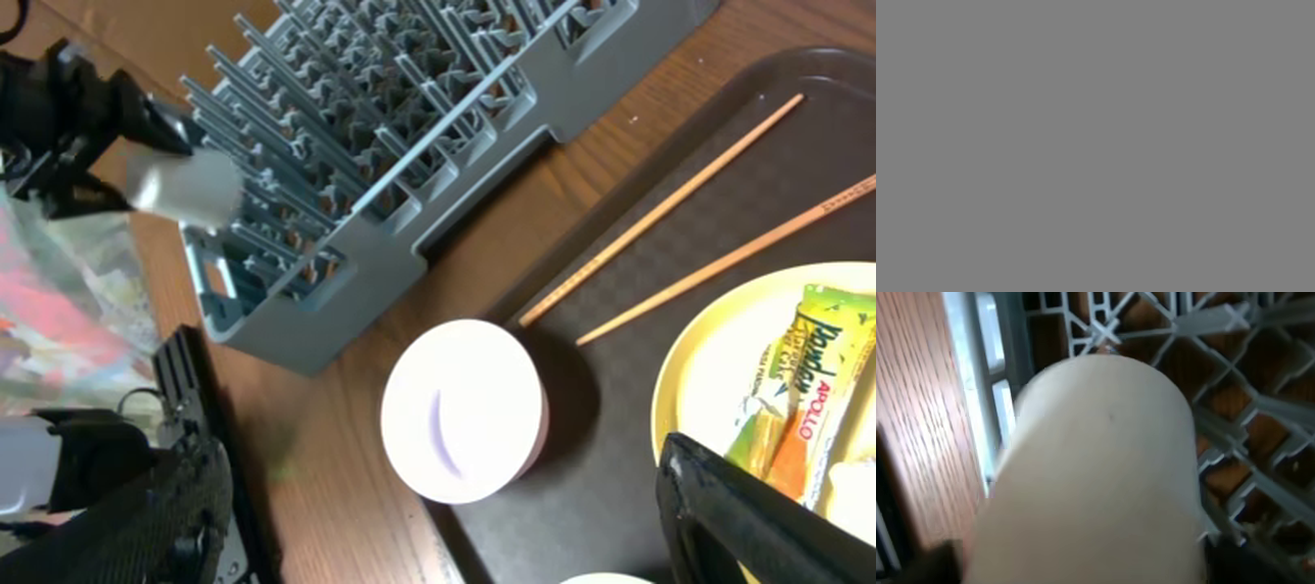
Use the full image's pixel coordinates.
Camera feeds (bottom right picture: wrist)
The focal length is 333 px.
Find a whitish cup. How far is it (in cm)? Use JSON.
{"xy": [1097, 488], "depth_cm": 7.3}
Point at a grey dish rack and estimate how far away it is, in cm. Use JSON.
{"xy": [1281, 406], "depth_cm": 21.2}
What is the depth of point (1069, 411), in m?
0.086
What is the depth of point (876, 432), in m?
0.238
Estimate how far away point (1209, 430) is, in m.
0.225
